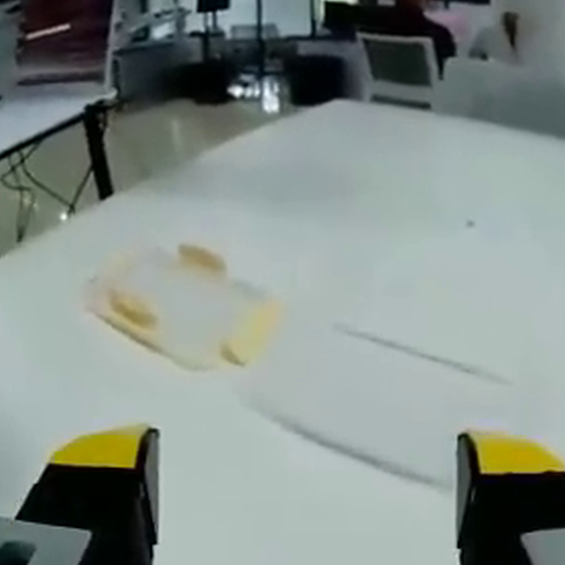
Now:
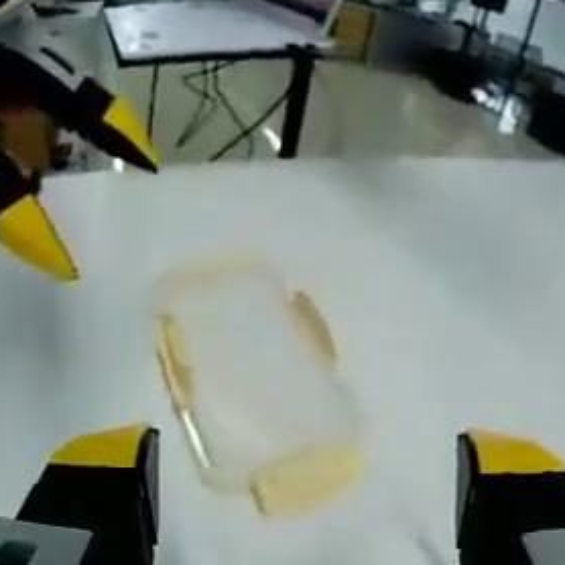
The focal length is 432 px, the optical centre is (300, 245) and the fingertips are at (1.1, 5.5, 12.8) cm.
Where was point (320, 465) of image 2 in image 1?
[253, 319]
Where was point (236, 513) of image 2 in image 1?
[218, 373]
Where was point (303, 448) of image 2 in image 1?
[238, 318]
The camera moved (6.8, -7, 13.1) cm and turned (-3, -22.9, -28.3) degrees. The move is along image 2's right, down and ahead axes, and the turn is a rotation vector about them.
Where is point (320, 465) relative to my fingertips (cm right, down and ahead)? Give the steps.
In image 1: (253, 319)
Lens distortion: too large to triangulate
Estimated depth ≈ 22.8 cm
Right of the camera ≈ 1.2 cm
Down from the camera ≈ 12.8 cm
Offset = (right, down, depth) − fingertips = (1.2, 12.8, 22.8) − (1.1, 5.5, 12.8) = (0.1, 7.3, 10.0) cm
If I closed now, would that point be between the fingertips? no
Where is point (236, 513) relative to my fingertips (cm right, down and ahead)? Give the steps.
In image 1: (218, 373)
Lens distortion: too large to triangulate
Estimated depth ≈ 19.6 cm
Right of the camera ≈ -3.4 cm
Down from the camera ≈ 14.2 cm
Offset = (right, down, depth) − fingertips = (-3.4, 14.2, 19.6) − (1.1, 5.5, 12.8) = (-4.5, 8.7, 6.8) cm
If I closed now, would that point be between the fingertips? no
